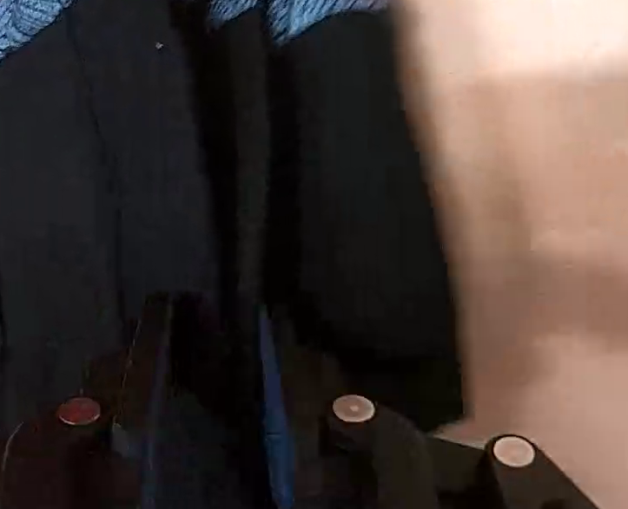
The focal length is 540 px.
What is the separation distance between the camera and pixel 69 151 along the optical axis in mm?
153

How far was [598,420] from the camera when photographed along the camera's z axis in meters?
0.134

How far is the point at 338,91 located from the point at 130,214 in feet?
0.211

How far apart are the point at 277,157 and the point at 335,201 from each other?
1.8 centimetres

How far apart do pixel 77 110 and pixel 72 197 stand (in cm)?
2.7

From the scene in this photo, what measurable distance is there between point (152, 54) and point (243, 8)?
0.027m

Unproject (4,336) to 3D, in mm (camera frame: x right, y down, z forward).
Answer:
(-117, 36, 183)

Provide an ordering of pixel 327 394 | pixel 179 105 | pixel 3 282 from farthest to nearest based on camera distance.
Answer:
1. pixel 3 282
2. pixel 179 105
3. pixel 327 394

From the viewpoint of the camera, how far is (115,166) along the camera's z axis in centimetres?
14.2

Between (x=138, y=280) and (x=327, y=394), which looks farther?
(x=138, y=280)

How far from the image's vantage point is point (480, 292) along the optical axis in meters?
0.150

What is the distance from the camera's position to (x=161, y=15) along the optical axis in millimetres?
125

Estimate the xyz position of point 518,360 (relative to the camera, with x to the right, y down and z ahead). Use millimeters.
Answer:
(59, 31, 146)

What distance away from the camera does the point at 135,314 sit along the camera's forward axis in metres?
0.144

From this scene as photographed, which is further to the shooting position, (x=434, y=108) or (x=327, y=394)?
(x=434, y=108)

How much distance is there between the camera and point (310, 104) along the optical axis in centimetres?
13.0

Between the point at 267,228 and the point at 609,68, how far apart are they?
0.341ft

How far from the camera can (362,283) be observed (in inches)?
5.09

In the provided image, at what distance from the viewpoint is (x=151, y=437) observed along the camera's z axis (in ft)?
0.250

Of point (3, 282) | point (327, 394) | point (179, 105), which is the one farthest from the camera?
point (3, 282)

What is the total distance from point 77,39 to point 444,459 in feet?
0.491

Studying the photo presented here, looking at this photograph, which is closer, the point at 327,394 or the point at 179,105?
the point at 327,394

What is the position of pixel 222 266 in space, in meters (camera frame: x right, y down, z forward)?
(-0.022, 0.003, 0.129)
